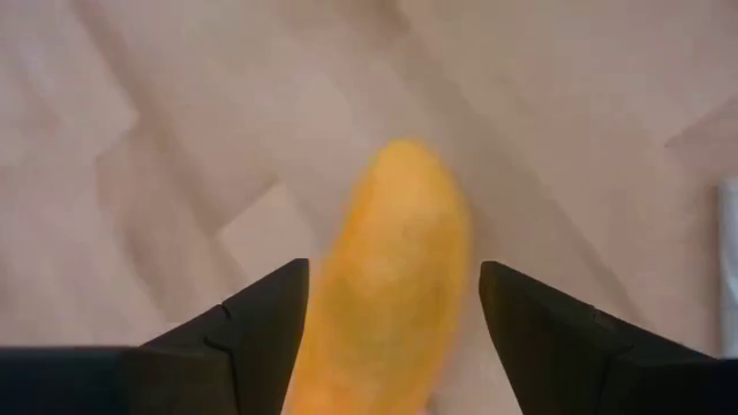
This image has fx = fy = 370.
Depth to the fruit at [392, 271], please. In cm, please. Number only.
14.9
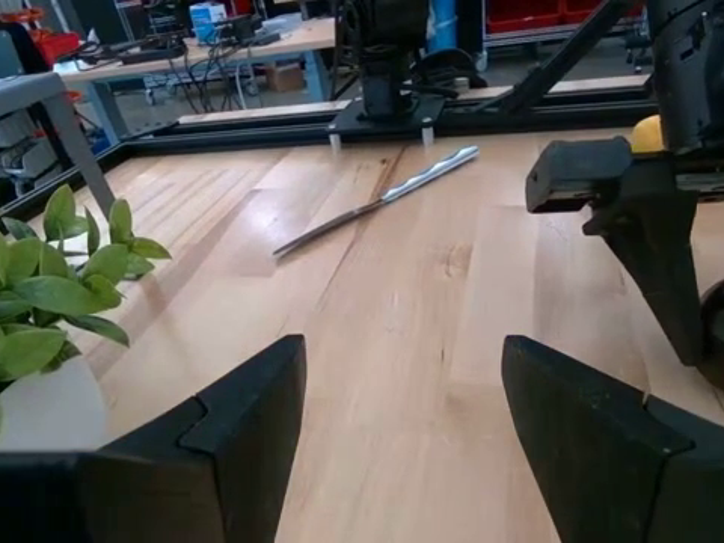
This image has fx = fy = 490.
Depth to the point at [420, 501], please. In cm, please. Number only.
19.6
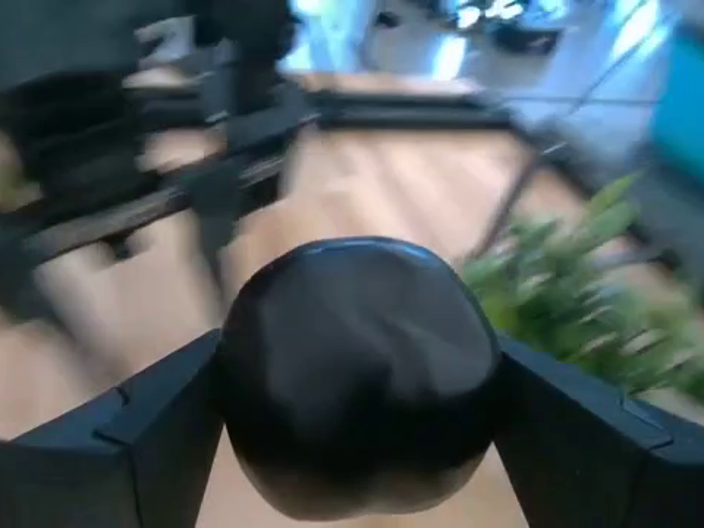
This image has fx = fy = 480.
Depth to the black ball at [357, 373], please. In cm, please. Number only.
8.0
